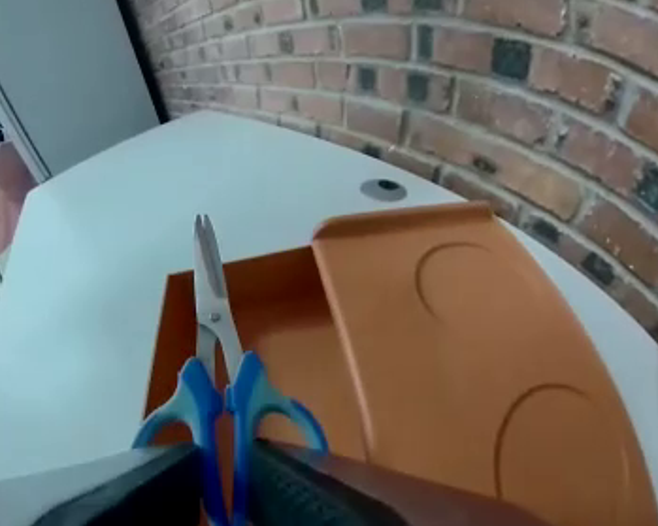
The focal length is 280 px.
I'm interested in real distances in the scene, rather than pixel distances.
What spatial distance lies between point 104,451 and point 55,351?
133mm

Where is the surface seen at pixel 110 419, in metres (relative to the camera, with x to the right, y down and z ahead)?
(-0.160, 0.120, 0.151)

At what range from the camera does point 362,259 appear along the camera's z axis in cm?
18.5

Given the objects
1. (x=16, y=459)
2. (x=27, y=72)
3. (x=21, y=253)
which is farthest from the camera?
(x=27, y=72)

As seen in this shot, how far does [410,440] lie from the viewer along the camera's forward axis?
11.1 centimetres

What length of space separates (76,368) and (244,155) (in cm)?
43.7

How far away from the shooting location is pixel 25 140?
0.593 metres

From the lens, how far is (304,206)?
0.362m

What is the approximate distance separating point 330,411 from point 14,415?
28.7 cm

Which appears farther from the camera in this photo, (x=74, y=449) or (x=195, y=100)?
(x=195, y=100)

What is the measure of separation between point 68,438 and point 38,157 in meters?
1.114

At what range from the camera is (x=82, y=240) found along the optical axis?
1.037 ft

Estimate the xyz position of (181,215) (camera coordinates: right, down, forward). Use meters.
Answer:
(-0.195, -0.070, 0.352)

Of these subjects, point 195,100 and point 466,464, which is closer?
point 466,464

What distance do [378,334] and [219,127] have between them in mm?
680

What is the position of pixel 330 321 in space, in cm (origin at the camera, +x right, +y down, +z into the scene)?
(0.3, 4.6, 22.7)

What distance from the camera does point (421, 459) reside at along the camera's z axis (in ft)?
0.346

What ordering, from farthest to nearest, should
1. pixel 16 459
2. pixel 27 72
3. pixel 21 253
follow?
pixel 27 72 > pixel 21 253 > pixel 16 459

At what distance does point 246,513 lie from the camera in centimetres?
8.0

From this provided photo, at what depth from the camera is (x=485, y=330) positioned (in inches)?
5.94

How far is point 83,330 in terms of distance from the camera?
8.09 inches

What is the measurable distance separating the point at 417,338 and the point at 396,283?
0.119 feet

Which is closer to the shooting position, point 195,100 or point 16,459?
point 16,459
